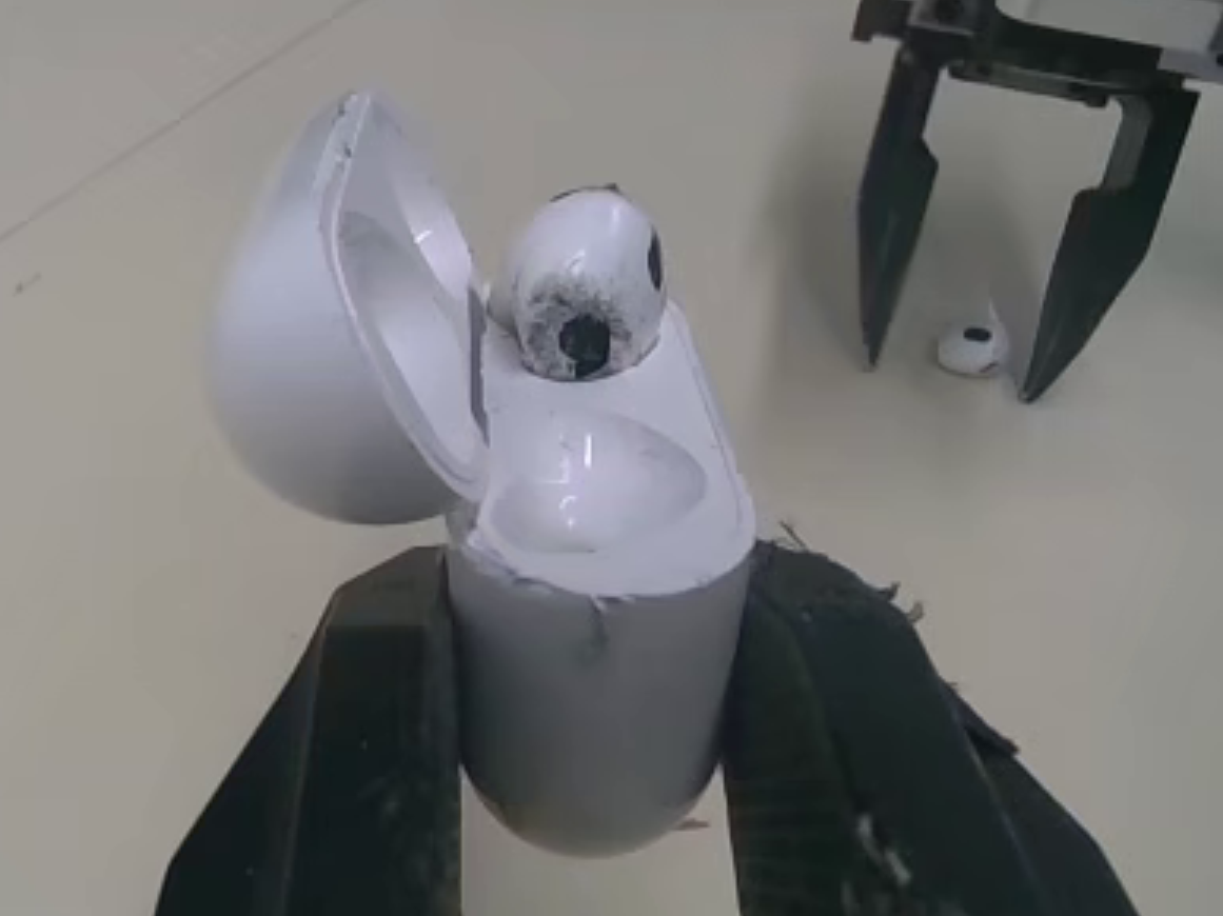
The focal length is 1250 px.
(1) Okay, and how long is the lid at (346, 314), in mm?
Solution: Somewhere around 29 mm.
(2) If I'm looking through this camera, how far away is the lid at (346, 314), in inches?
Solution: The lid at (346, 314) sits about 2.9 in away.
